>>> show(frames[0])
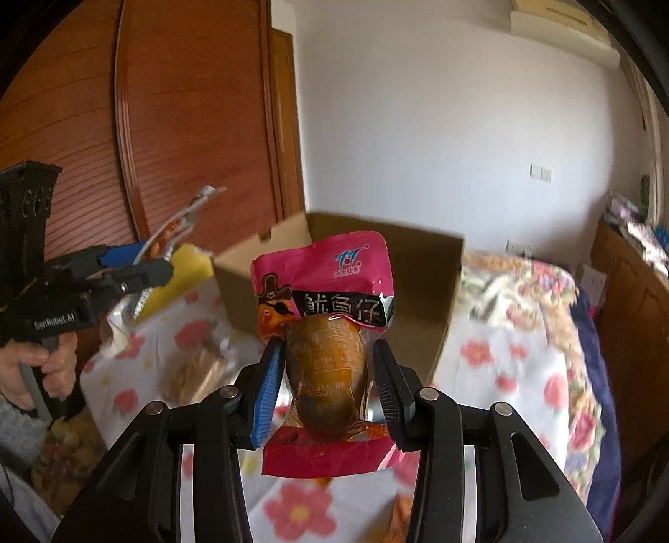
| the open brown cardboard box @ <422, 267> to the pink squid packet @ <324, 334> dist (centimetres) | 34.6 |
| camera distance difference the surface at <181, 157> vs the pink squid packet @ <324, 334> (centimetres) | 61.2 |
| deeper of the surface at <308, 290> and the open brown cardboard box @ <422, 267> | open brown cardboard box @ <422, 267> |
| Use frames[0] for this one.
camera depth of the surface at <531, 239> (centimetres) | 145.1 |
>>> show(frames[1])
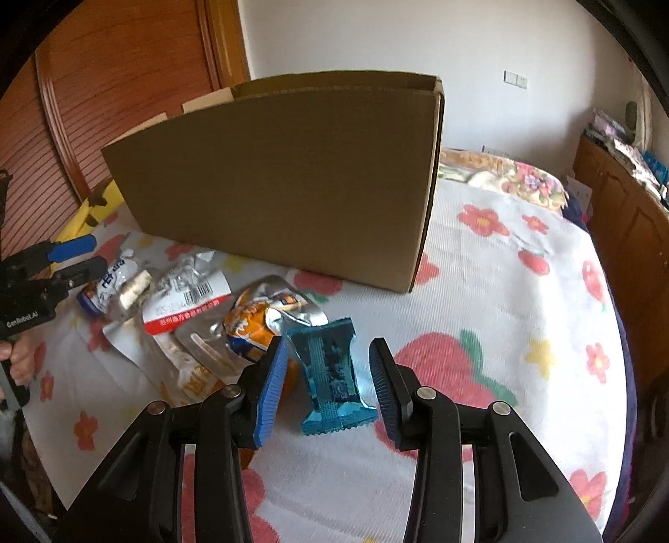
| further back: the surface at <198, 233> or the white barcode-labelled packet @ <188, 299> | surface at <198, 233> |
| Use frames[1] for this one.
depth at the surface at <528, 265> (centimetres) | 16.8 |
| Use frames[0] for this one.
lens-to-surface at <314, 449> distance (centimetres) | 8.8 |
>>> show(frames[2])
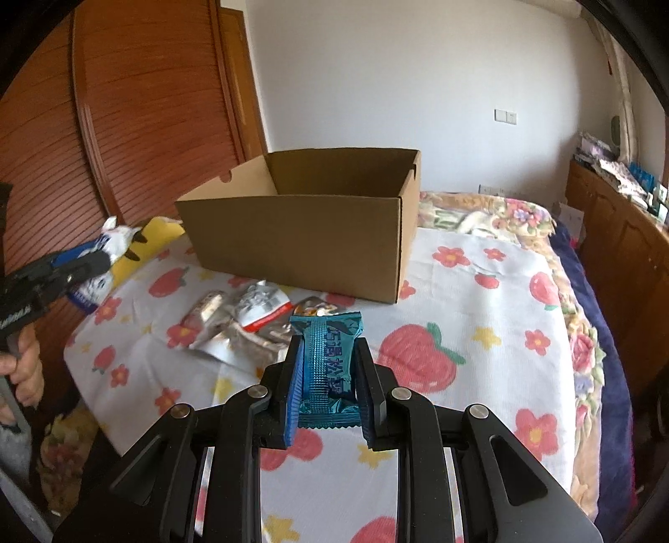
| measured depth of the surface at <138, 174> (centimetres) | 65.3 |
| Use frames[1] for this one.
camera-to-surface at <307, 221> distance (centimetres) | 14.5 |
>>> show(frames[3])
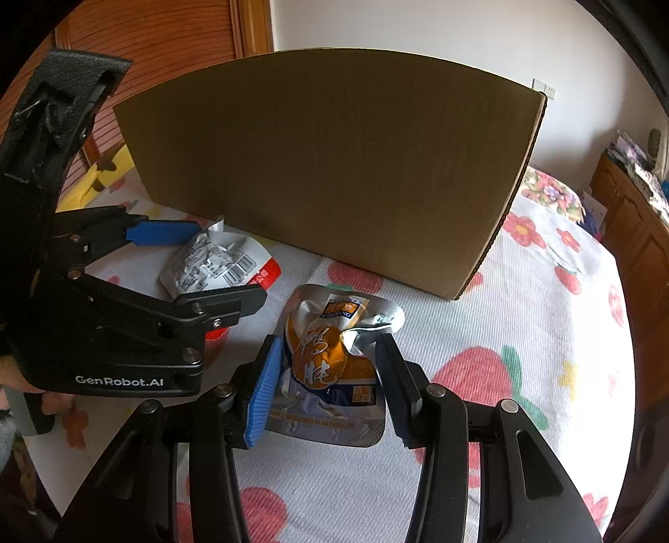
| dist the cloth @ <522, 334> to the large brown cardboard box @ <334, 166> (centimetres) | 14.5 |
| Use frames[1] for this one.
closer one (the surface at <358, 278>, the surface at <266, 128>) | surface at <266, 128> |
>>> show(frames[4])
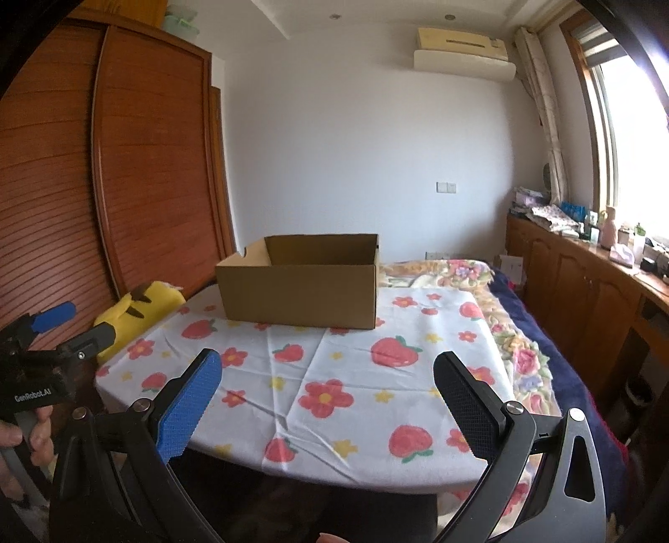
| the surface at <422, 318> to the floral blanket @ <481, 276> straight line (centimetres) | 95.3 |
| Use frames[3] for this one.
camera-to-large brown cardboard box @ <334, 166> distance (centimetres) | 10.8 |
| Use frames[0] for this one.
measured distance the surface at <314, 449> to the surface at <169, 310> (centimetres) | 45.6 |
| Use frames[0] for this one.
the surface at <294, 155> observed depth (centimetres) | 199.2 |
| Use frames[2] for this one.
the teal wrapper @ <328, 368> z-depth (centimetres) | 10.9 |
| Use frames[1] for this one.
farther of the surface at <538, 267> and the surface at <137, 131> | surface at <538, 267> |
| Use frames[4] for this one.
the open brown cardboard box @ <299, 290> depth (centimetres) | 44.0 |
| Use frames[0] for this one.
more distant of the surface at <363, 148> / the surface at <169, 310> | surface at <363, 148> |
